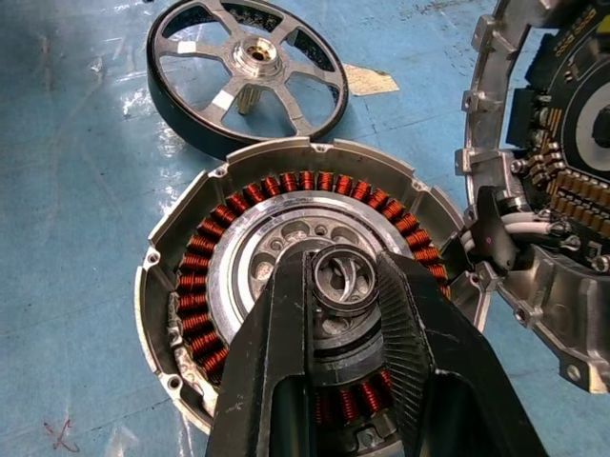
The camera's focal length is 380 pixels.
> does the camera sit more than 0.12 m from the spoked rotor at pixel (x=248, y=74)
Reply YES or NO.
YES.
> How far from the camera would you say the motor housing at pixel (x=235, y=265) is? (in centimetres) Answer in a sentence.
Along the camera's viewing axis, the motor housing at pixel (x=235, y=265) is 10.8 cm out.
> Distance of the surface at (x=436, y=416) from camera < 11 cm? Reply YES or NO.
YES.
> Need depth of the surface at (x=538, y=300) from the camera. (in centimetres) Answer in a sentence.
The surface at (x=538, y=300) sits 8.5 cm from the camera.
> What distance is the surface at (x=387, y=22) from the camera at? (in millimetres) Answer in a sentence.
Relative to the camera, the surface at (x=387, y=22) sits at a depth of 218 mm.
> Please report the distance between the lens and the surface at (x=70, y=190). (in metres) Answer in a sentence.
The z-distance from the camera to the surface at (x=70, y=190) is 0.149 m.
